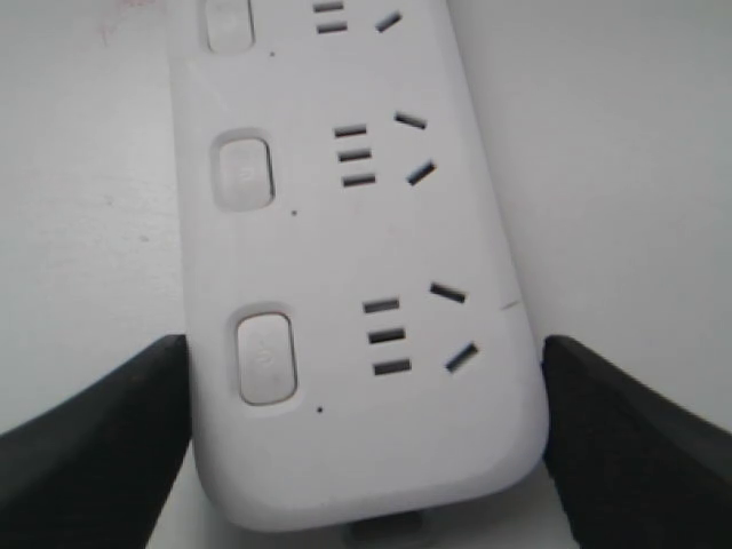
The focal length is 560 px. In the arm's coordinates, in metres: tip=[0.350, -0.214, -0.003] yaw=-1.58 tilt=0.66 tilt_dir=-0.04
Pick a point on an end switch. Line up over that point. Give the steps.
End switch: at (267, 358)
Spot straight below the gripper: (371, 399)
Error right in the picture ≈ -0.021 m
Error up in the picture ≈ 0.007 m
Picture right, in the arm's axes = (cos(yaw), sin(yaw)) = (cos(-1.58), sin(-1.58)) = (-0.009, -1.000)
Picture up, in the arm's axes = (-sin(yaw), cos(yaw)) = (1.000, -0.009)
Move = error right × picture right + error up × picture up = -0.021 × (-0.009, -1.000) + 0.007 × (1.000, -0.009) = (0.007, 0.021) m
New position = tip + move = (0.350, -0.214) + (0.007, 0.021) = (0.357, -0.193) m
Distance to move = √(0.007² + 0.021²) = 0.022 m
Lined up already (within 0.02 m)? 0.022 ≥ 0.02, so no
